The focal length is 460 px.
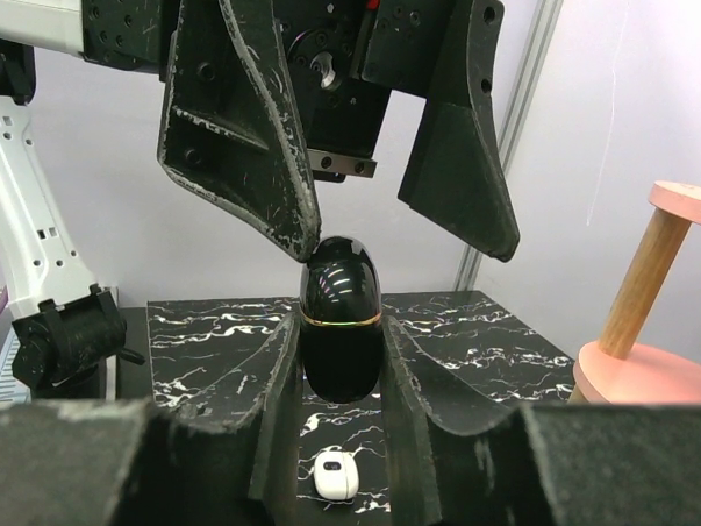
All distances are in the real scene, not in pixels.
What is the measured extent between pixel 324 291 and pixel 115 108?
67.4 cm

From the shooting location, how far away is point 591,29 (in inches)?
30.55

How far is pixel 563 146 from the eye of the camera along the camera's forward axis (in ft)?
2.738

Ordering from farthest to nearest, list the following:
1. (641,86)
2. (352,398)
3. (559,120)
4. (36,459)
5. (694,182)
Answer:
(559,120) → (641,86) → (694,182) → (352,398) → (36,459)

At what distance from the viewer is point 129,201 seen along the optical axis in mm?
712

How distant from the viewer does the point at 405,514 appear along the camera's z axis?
0.258 feet

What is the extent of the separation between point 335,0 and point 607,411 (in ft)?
0.668

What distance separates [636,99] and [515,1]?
28.9 centimetres

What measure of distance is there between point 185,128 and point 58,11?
214mm

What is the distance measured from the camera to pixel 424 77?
8.46 inches

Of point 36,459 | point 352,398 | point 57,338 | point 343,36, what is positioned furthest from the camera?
point 57,338

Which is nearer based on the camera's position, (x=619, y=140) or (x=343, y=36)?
(x=343, y=36)

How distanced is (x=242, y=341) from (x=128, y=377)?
0.168 m

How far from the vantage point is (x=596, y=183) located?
77.7cm

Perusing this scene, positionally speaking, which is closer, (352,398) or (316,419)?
(352,398)

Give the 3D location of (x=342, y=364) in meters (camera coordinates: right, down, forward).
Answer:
(-0.002, 0.027, 0.122)

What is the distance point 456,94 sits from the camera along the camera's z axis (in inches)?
7.92

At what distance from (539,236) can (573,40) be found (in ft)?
1.166

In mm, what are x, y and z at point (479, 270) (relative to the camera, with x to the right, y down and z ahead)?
(295, 17, 1043)

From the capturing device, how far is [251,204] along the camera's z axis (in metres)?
0.148

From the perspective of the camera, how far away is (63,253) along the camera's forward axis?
0.424 metres

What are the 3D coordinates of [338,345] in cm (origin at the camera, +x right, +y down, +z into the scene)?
(-0.3, 2.1, 11.9)

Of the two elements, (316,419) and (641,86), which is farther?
(641,86)
